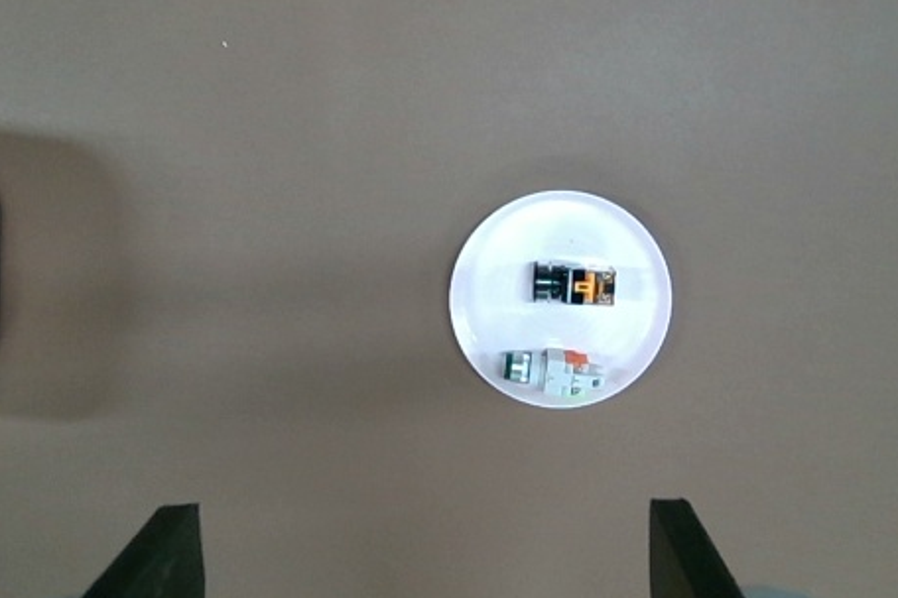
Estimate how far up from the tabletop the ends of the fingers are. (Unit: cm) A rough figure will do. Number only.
49
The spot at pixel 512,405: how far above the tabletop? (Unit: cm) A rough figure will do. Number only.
0
